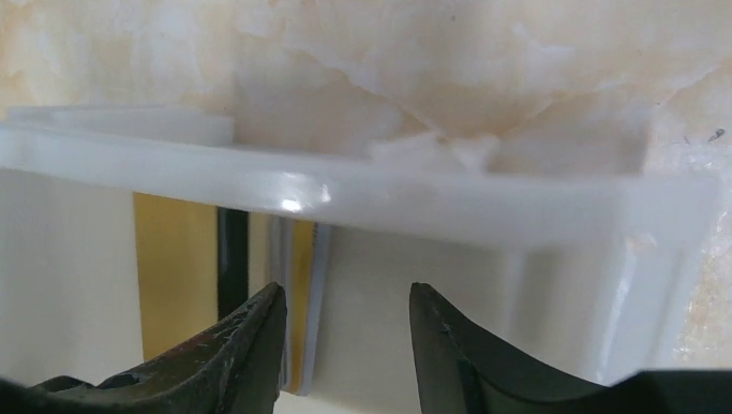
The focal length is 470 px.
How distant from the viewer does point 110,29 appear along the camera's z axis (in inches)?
7.16

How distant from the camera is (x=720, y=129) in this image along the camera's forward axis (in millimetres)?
124

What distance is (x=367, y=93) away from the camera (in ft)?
0.51

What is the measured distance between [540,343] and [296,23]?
0.13m

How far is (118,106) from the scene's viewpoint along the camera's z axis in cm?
18.8

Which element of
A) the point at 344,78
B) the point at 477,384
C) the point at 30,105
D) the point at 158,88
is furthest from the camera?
the point at 30,105

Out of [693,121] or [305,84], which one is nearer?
[693,121]

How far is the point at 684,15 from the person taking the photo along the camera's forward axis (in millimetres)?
122

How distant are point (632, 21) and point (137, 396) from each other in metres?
0.14

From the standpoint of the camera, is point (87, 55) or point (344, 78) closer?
point (344, 78)

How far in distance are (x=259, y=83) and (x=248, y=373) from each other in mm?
106

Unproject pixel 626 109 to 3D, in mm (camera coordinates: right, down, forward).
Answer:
(73, -27, 131)

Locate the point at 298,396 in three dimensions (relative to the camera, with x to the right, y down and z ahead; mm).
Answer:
(-28, 78, 188)

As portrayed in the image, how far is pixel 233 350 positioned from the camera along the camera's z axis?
0.294 ft

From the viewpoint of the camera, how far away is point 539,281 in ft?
0.48

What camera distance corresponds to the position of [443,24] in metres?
0.14

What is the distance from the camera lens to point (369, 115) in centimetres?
15.5

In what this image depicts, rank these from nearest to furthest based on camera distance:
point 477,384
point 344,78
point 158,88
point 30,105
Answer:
point 477,384
point 344,78
point 158,88
point 30,105

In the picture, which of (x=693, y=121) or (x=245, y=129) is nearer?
(x=693, y=121)

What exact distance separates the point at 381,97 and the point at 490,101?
1.37 inches

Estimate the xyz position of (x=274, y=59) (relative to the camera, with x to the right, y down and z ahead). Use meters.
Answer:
(-0.032, -0.051, 0.162)

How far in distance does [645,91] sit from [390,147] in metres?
0.07
